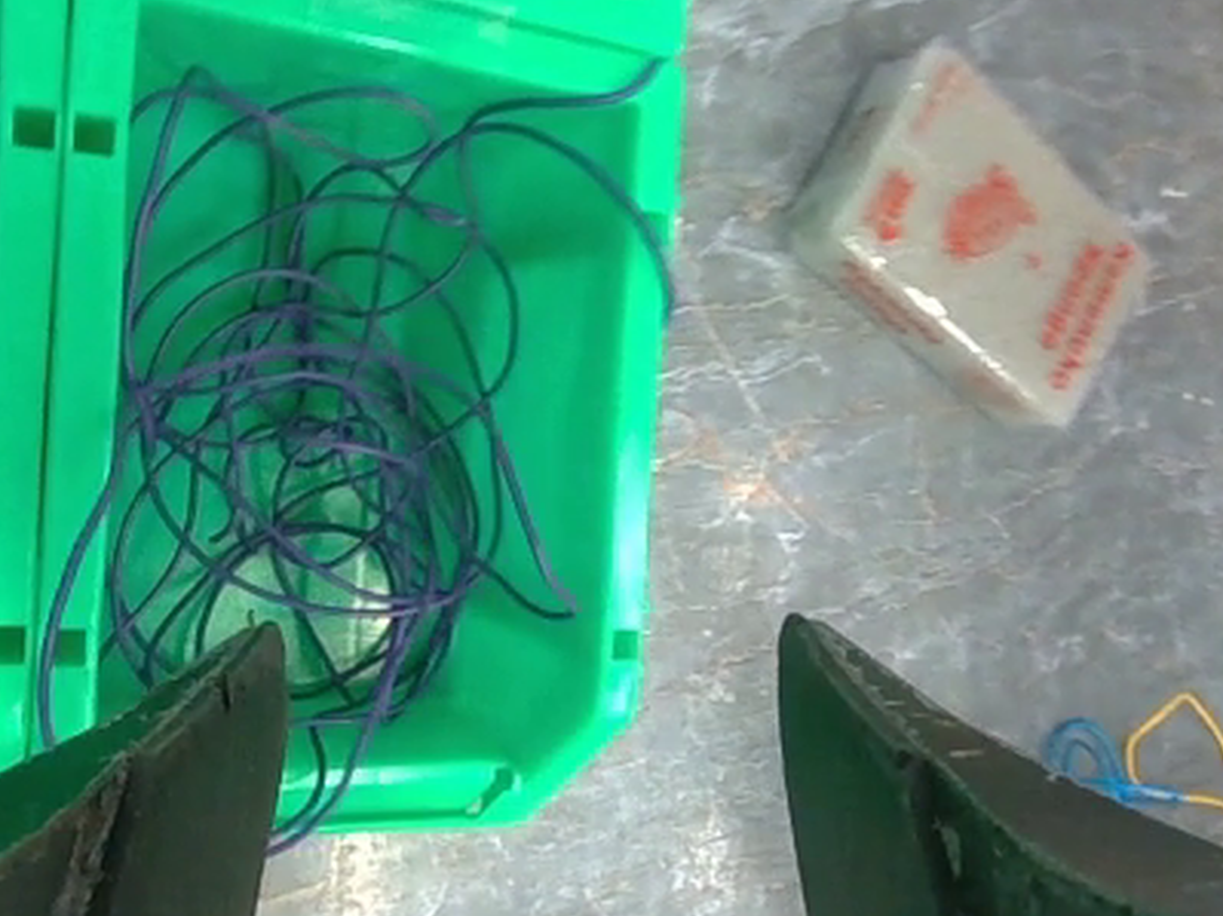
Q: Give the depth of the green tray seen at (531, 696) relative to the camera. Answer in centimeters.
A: 28.4 centimeters
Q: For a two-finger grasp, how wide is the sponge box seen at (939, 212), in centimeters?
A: 7.3 centimeters
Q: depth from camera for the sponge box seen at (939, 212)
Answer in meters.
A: 0.347 meters
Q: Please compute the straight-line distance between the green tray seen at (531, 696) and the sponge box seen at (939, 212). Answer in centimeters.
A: 18.6 centimeters
